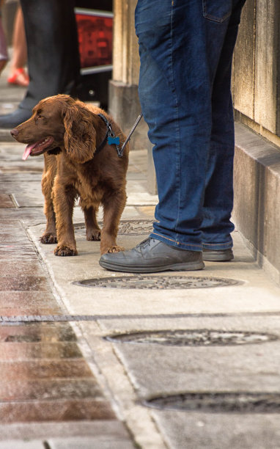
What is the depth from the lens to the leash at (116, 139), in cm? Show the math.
Edge pixels: (97, 114), (142, 114)
True size across the view ≈ 24.5 cm
Apparent size = 142 − 97 = 45 px
Focal length ≈ 1860 px
Distance = focal length × true size ÷ apparent size = 1860 × 24.5 ÷ 45 = 1012.7 cm
